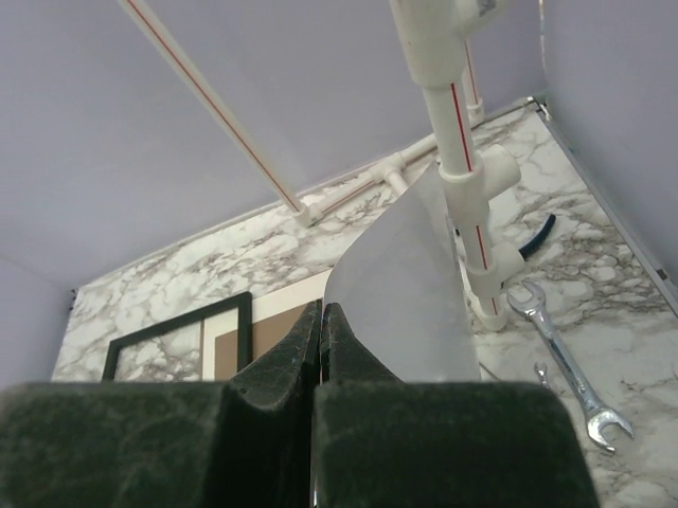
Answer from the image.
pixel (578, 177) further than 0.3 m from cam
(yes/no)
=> Yes
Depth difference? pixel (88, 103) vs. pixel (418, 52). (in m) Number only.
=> 0.45
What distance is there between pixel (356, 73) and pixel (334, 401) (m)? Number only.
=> 0.74
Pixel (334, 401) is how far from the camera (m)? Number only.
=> 0.03
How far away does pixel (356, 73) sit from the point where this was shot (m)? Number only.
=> 0.70
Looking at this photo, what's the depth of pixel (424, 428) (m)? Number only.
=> 0.03
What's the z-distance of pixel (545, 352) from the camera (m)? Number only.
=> 0.53
